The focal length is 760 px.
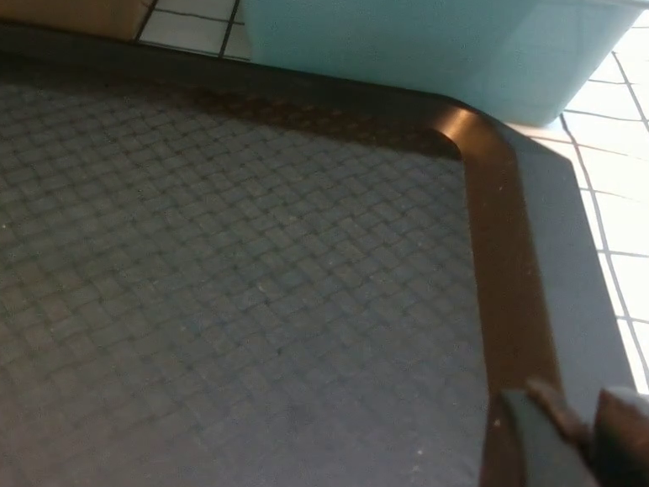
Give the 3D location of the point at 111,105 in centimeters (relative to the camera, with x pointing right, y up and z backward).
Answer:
(-9.8, 6.4, -34.6)

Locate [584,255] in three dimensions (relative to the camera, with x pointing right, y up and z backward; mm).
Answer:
(98, -4, -297)

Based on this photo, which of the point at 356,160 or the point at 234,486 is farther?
the point at 356,160

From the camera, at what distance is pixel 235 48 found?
0.405 metres

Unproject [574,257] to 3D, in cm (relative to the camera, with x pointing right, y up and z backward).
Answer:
(9.3, -0.5, -29.4)

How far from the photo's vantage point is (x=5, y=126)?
322 millimetres

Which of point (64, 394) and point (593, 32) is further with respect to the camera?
point (593, 32)

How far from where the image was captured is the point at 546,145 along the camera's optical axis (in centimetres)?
34.9

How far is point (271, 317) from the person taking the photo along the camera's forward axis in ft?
0.886

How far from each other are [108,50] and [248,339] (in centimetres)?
18.1

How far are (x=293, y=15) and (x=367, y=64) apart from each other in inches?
1.75

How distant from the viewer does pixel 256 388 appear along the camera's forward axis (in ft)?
0.810

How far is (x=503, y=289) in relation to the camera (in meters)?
0.293

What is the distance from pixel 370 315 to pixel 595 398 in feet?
0.258

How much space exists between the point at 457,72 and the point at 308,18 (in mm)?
77

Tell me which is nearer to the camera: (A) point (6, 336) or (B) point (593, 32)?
(A) point (6, 336)

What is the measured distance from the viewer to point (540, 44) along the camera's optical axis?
35.5cm

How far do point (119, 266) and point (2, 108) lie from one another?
11.1 cm

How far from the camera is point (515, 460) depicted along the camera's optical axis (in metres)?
0.102

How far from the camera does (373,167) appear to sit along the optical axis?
0.346 metres

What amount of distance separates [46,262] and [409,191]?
0.515ft
